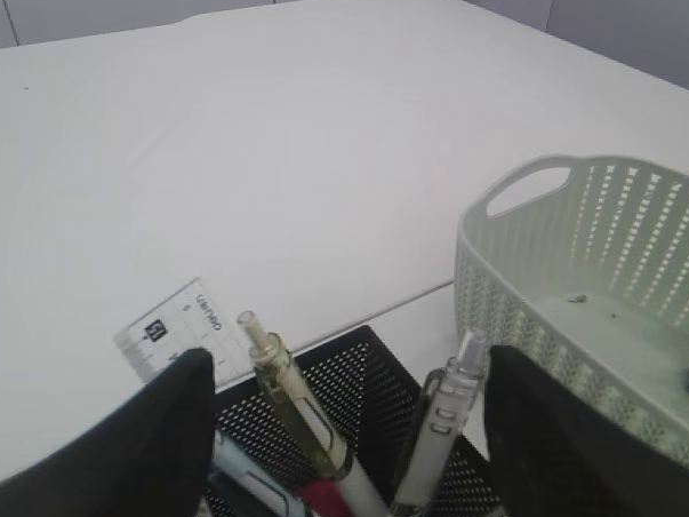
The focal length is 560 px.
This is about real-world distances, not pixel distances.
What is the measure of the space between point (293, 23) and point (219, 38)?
0.113 m

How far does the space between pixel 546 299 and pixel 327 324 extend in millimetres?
139

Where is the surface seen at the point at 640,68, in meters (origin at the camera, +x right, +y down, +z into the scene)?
(0.434, -0.280, 0.828)

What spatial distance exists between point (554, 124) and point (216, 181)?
334 millimetres

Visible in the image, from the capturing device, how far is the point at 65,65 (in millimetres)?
627

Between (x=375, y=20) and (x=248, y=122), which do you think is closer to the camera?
(x=248, y=122)

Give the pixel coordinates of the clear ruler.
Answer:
[179,332]

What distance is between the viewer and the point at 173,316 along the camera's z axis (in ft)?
0.508

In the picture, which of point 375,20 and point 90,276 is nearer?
point 90,276

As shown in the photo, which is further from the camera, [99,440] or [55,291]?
[55,291]

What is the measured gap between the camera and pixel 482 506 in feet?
0.521

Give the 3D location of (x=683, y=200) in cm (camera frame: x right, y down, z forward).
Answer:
(18.6, -3.2, 31.2)

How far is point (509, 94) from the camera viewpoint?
0.606 meters

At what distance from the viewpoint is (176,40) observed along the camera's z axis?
2.305 ft

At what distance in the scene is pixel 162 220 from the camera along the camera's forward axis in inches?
16.26

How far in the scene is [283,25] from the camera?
75.9 cm

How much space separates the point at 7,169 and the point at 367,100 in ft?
1.107

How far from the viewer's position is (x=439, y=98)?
1.945 feet
